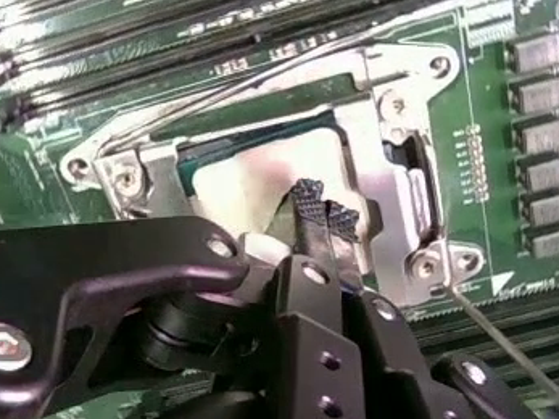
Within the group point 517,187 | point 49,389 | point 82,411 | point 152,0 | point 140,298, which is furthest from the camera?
point 82,411

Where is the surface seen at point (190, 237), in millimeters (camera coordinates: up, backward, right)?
(-5, -111, -15)

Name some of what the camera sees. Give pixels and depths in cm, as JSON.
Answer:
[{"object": "silver cpu cover", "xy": [411, 163], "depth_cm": 16.8}, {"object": "thin metal locking lever", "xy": [537, 373], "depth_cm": 19.1}]

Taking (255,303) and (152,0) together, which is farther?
(152,0)

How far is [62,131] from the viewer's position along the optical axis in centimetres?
16.2

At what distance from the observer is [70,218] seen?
172 millimetres

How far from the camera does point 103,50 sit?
153mm

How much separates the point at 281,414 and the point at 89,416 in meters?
0.15

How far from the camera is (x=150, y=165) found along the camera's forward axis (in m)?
0.16

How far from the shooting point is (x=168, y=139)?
0.16 metres

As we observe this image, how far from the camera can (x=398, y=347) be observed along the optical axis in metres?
0.11

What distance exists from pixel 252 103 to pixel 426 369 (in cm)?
8.0

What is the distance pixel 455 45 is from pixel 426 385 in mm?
92

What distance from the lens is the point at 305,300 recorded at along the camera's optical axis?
4.33 inches

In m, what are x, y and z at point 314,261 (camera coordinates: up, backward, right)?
(-0.011, -0.128, 0.007)

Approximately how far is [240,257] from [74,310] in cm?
3.6

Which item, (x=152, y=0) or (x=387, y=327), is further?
(x=152, y=0)

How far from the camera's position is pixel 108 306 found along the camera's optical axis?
9.2 centimetres
